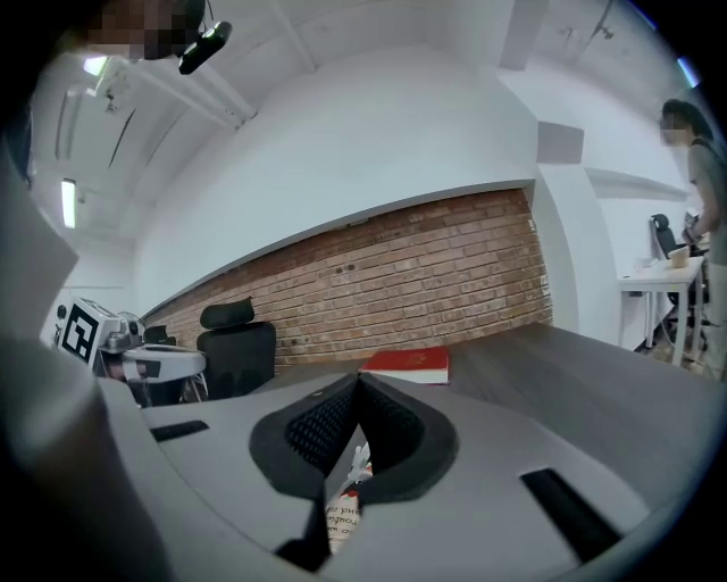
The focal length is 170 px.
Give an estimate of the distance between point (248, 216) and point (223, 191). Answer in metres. The distance is about 0.476 m.
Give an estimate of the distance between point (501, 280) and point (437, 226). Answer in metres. The distance is about 0.432 m.
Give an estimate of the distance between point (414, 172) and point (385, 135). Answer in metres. The distance is about 0.289 m.
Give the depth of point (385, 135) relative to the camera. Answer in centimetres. Its depth is about 73.0 cm.
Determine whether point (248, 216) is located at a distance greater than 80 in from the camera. no
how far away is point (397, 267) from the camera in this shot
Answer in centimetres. It's about 86.8 cm away.
